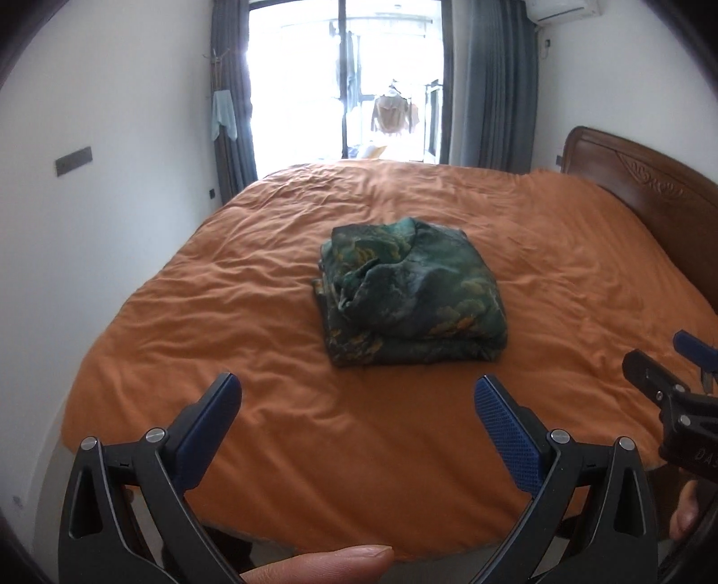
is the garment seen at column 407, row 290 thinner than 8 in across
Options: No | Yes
No
